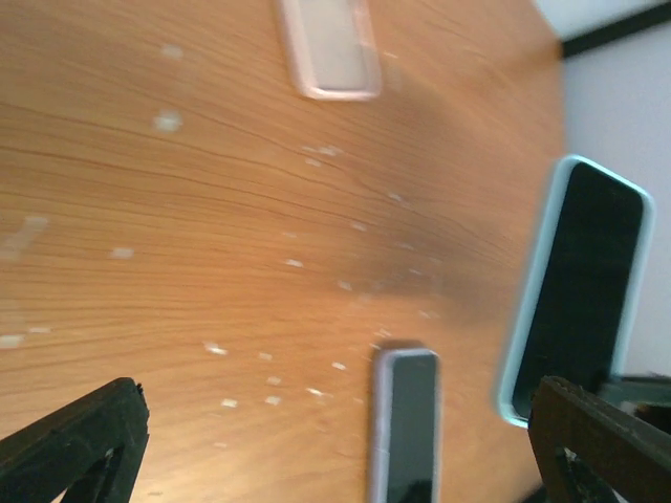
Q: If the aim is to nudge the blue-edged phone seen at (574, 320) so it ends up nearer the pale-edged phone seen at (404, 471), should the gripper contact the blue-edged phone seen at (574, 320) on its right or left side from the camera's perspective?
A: Right.
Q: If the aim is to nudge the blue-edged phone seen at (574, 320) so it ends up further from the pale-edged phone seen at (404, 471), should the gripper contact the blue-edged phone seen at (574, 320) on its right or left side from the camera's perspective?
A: Left.
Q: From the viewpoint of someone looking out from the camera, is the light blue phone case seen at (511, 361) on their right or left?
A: Right.
